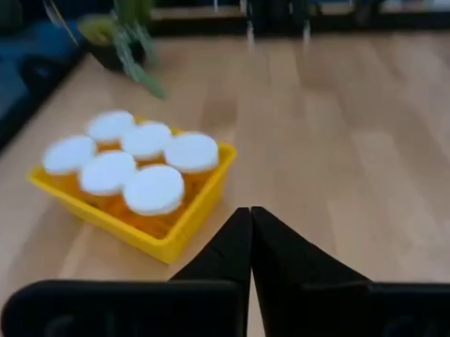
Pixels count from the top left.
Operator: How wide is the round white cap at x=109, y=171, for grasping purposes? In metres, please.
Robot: 0.044 metres
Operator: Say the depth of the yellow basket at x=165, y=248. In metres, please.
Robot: 0.213 metres
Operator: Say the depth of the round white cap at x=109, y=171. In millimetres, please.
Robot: 238 millimetres
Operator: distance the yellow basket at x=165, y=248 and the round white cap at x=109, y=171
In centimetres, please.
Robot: 7.7 centimetres
